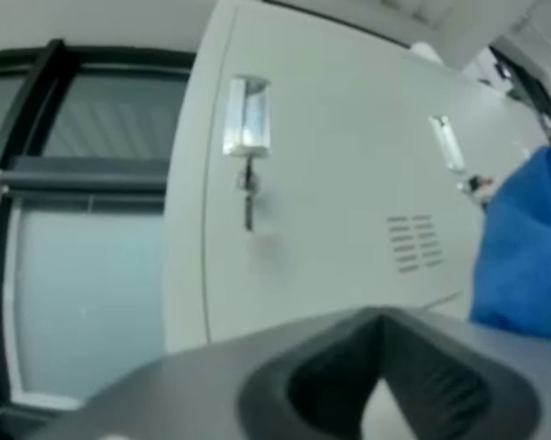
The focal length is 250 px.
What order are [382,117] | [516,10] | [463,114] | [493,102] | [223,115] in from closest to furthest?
[223,115] → [382,117] → [463,114] → [493,102] → [516,10]

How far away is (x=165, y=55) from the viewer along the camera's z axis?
1168mm

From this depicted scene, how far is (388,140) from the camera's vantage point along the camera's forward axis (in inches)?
10.98

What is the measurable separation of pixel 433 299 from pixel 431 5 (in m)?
1.708

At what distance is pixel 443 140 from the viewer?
302 mm

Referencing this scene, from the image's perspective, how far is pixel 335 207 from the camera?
0.240 metres

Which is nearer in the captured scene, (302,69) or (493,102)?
(302,69)

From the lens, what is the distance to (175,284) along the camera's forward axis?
0.658 ft

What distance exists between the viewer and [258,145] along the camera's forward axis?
0.245 metres

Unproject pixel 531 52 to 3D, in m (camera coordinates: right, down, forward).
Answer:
(4.560, -3.188, 2.378)

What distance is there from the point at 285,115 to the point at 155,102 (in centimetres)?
119.7

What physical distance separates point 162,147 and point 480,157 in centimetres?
120.8

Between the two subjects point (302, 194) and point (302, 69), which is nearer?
point (302, 194)

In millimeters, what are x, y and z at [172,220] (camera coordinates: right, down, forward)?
(-83, 2, 213)

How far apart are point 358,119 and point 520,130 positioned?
49.2cm

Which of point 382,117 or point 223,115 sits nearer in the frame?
point 223,115

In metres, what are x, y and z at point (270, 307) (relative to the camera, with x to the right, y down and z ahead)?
(-0.006, 0.069, 0.206)

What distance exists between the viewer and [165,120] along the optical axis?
118.3 centimetres

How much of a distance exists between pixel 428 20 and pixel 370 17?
0.488 metres

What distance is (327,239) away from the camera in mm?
229

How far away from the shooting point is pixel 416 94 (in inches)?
12.77

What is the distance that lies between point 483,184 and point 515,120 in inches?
14.99

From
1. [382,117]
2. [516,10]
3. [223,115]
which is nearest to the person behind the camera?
[223,115]
